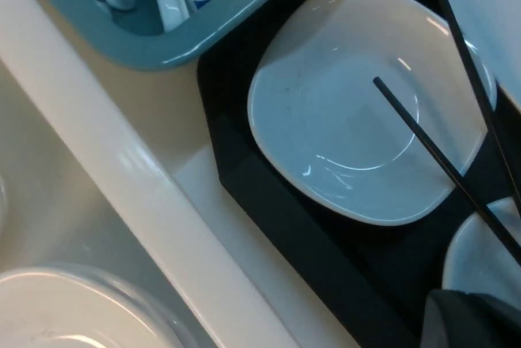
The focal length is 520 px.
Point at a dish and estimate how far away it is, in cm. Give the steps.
Pixel: (334, 138)
Opposite edges: (274, 40), (467, 169)
Span in pixels = sqrt((467 - 274)^2 + (169 - 40)^2) = 232 px
Physical span: about 12.8 cm
Distance = focal length * physical span / span in pixels = 520 * 12.8 / 232 = 28.7 cm
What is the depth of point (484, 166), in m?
0.307
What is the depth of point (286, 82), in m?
0.293
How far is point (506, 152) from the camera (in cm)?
29.9
